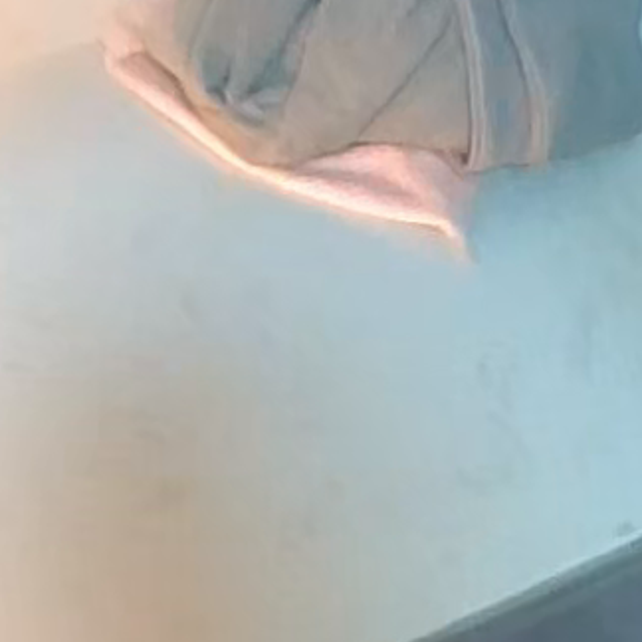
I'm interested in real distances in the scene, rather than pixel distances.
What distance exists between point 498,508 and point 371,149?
241 mm

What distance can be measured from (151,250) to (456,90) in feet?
0.67

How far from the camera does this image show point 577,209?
761 mm

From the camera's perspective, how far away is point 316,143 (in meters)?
0.76

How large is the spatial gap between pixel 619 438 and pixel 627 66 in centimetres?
24.7

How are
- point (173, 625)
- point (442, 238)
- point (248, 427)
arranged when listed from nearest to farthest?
point (173, 625), point (248, 427), point (442, 238)

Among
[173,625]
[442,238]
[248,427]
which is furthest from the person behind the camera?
[442,238]

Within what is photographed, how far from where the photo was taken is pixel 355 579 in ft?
1.99

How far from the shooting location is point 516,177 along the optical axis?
2.526 ft

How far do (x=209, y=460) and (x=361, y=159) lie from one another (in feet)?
0.70

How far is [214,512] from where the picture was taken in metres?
0.64

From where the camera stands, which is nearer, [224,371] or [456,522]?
[456,522]

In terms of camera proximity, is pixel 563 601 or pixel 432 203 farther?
pixel 432 203

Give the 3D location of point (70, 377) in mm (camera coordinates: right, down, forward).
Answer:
(-137, 31, 682)

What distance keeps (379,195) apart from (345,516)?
8.47 inches

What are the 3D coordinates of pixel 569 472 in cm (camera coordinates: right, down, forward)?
(12.6, 7.7, 63.9)

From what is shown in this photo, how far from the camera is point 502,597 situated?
0.59 meters

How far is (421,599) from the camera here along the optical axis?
59.8cm

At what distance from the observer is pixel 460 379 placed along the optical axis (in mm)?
681

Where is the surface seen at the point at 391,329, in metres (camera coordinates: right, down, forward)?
(0.039, 0.005, 0.703)

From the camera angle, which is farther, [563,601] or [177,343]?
[177,343]

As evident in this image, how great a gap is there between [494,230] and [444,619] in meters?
0.25

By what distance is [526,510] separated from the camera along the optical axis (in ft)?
2.05
